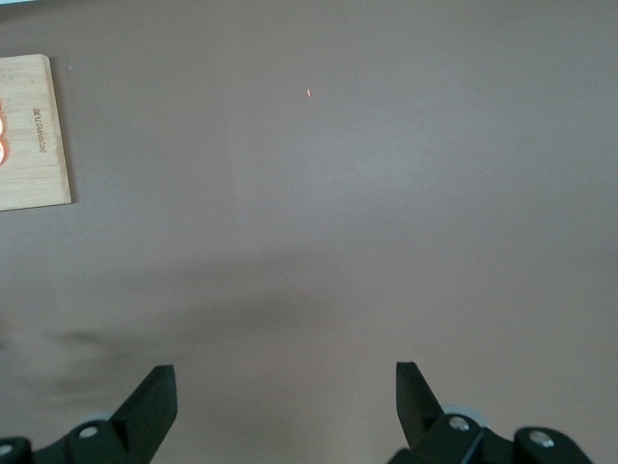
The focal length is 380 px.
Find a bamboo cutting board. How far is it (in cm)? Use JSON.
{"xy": [33, 164], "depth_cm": 61.5}
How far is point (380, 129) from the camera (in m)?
0.61
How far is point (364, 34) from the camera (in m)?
0.59
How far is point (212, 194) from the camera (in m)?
0.62
